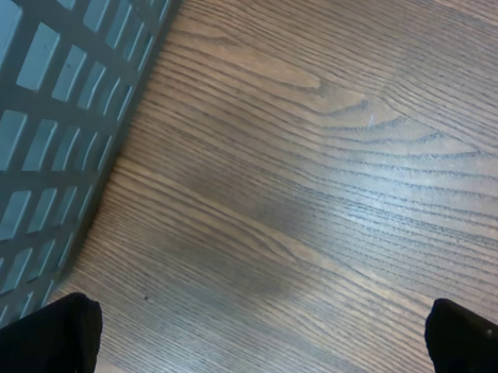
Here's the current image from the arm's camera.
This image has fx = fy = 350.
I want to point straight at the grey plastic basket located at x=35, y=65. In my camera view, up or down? up
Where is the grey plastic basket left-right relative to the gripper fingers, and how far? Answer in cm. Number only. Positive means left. 8.9
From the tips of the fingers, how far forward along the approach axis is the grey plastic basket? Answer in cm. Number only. 7.5
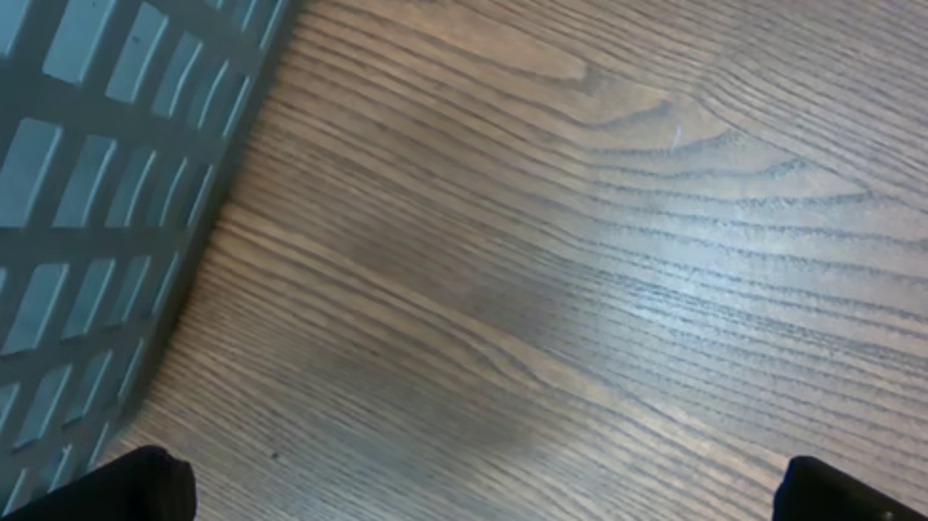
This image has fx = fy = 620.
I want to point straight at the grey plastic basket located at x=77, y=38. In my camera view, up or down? up
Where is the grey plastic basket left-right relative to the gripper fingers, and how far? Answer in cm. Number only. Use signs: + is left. 8.9
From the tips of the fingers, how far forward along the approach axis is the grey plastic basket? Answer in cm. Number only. 7.5
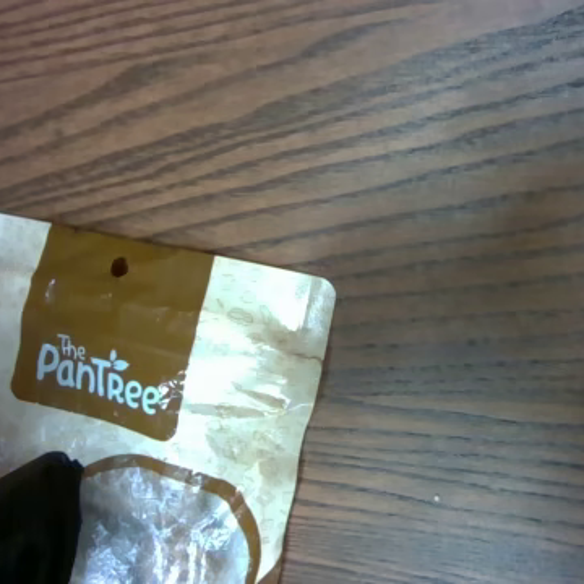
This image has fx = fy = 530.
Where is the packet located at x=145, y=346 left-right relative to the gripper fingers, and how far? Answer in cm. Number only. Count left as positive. 7.2
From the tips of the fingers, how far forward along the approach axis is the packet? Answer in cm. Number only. 8.2
